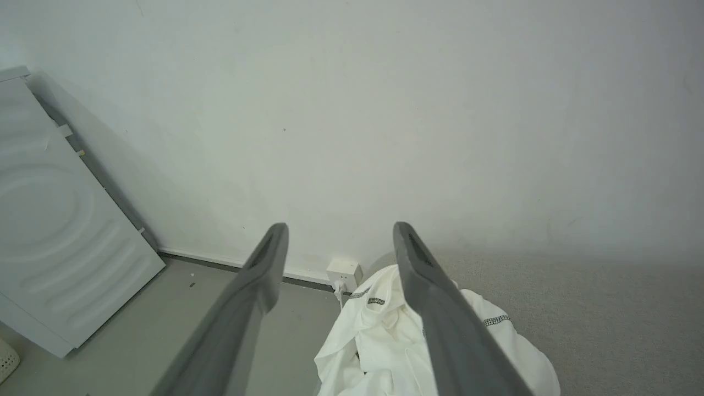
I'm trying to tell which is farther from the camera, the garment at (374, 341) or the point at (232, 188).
The point at (232, 188), I'd say.

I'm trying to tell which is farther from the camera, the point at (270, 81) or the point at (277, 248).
The point at (270, 81), I'd say.

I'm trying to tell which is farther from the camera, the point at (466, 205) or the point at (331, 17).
The point at (466, 205), I'd say.

